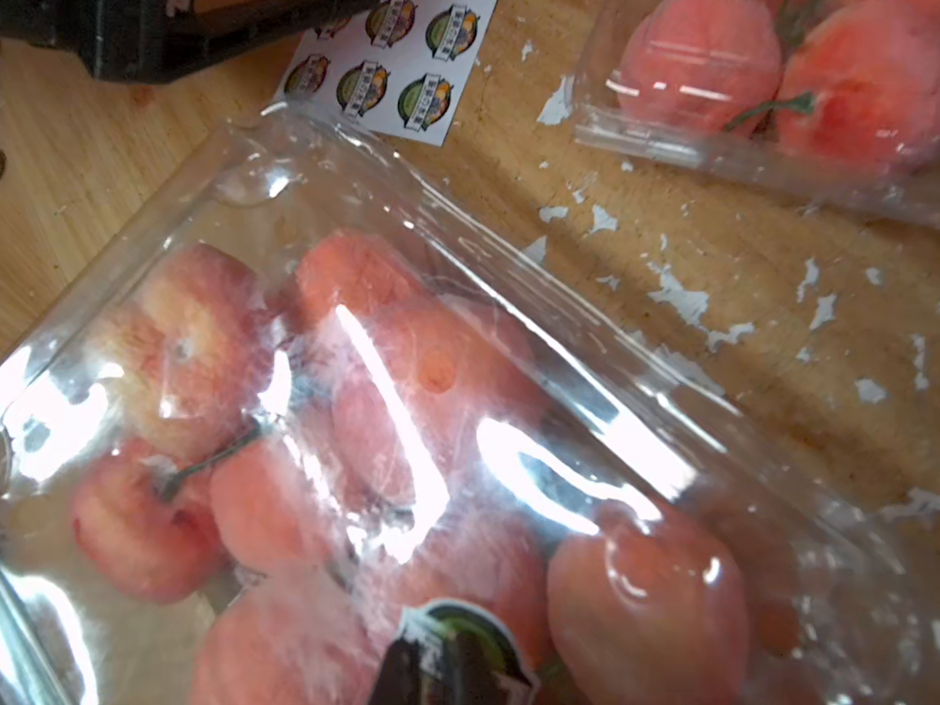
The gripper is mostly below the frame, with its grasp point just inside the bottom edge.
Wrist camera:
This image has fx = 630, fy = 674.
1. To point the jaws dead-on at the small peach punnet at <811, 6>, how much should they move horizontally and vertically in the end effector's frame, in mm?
Shift 96mm right and 81mm up.
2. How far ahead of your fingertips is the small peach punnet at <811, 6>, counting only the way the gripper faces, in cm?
Around 11.8cm forward.
